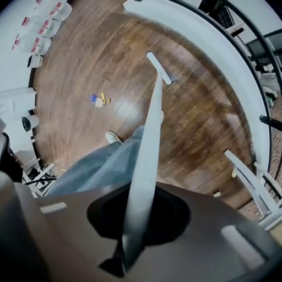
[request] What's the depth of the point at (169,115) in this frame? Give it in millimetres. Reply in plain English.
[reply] From where the picture was taken, the point at (169,115) is about 589 millimeters away.
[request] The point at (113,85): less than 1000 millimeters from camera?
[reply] yes
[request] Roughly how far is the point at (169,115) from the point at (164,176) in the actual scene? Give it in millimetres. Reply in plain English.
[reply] distance from the point at (169,115) to the point at (164,176) is roughly 658 millimeters
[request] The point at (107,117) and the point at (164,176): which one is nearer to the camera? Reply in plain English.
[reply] Of the point at (107,117) and the point at (164,176), the lower depth value goes to the point at (107,117).
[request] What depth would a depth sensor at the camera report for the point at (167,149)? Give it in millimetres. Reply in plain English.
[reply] Along the camera's viewing axis, the point at (167,149) is 722 millimeters out.
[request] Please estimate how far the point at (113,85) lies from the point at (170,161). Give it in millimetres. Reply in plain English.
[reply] Straight-line distance, the point at (113,85) to the point at (170,161): 842 millimeters.
